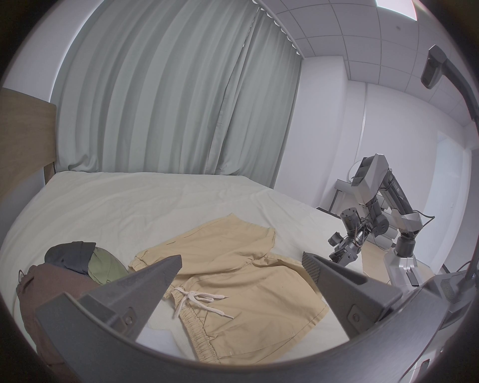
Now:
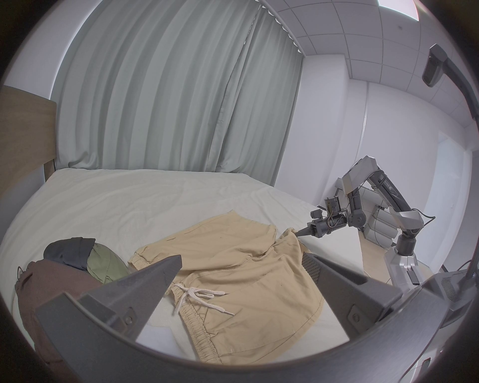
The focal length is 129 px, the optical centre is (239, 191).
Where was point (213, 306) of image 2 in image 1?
[213, 310]
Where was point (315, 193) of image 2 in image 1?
[315, 195]
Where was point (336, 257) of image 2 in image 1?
hidden
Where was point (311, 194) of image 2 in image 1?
[310, 196]
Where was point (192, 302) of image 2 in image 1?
[192, 305]
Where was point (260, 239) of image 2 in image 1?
[260, 243]
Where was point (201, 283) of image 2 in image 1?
[201, 287]
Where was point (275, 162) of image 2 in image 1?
[274, 164]
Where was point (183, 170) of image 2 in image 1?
[183, 173]
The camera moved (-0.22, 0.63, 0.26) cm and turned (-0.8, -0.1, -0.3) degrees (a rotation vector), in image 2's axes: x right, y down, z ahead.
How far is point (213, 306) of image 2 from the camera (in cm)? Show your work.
In image 1: (213, 310)
Lens distortion: too large to triangulate
Depth: about 18.8 cm
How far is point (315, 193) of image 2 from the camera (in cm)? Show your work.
In image 1: (315, 195)
Lens distortion: too large to triangulate
Depth: about 206.5 cm
